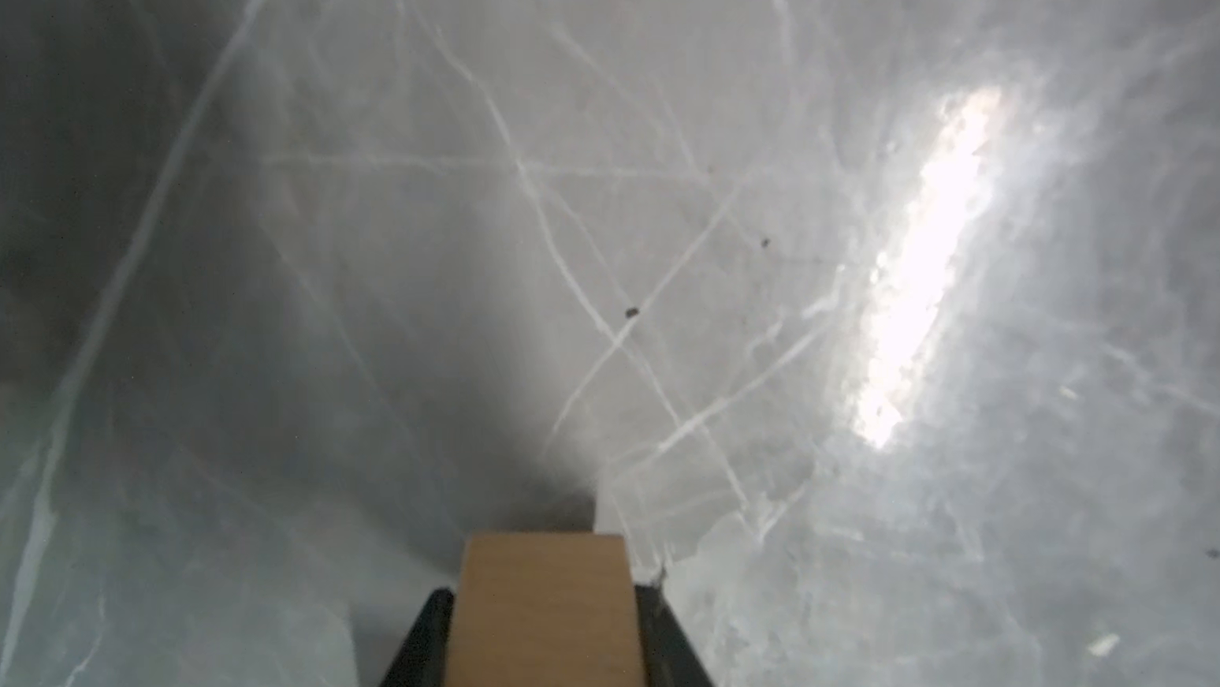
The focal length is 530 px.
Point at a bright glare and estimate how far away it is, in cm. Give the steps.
Pixel: (912, 278)
Edges: (888, 250), (952, 272)
Apparent size = √((952 − 888)² + (272 − 250)²) = 68 px
Actual size ≈ 1.1 cm
Distance = focal length × actual size ÷ apparent size = 530 × 1.1 ÷ 68 = 8.6 cm
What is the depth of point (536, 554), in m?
0.09
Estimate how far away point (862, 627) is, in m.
0.12
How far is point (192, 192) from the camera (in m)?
0.09
